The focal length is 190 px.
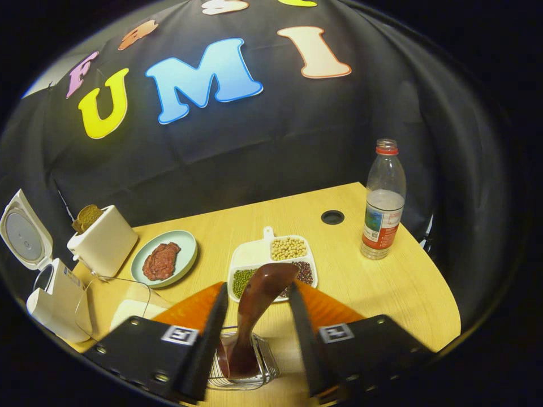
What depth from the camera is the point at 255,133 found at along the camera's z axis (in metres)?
0.49

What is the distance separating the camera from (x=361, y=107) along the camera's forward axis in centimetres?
45.2

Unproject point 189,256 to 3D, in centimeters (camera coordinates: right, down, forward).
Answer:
(-18.9, 14.0, 37.3)

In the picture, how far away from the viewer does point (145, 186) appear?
0.55 metres

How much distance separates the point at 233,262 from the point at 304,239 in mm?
148

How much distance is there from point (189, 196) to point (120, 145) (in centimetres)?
36.3

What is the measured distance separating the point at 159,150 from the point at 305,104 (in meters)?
0.48

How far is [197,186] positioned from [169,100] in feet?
1.14

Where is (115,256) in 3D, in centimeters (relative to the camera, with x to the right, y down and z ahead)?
(-45.0, 17.4, 35.7)

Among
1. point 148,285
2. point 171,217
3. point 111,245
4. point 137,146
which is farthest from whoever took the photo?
point 171,217

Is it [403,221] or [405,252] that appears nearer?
[405,252]

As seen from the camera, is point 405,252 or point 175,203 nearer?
point 405,252

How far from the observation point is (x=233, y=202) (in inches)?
23.67

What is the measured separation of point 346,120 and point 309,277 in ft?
1.66

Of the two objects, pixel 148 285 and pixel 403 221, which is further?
pixel 403 221

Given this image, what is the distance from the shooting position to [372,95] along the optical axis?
0.42m

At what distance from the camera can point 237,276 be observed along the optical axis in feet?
0.99

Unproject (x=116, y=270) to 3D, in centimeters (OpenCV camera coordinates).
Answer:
(-44.2, 21.9, 34.1)

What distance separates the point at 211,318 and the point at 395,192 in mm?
252

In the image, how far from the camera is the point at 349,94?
1.413ft

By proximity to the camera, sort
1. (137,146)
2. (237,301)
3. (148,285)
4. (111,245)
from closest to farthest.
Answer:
(237,301) → (148,285) → (111,245) → (137,146)

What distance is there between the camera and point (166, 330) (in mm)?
54

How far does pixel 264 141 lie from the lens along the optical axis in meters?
0.51
